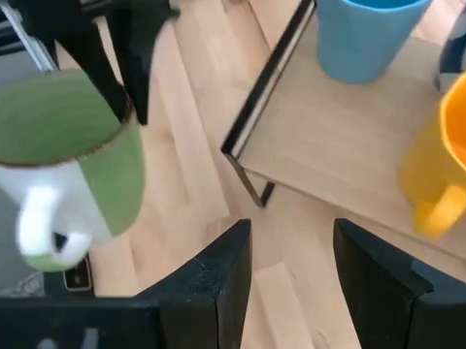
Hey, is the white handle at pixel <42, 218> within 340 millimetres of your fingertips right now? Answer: Yes.
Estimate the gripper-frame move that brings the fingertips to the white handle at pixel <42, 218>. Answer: 125 millimetres to the left, 21 millimetres down, 46 millimetres forward.
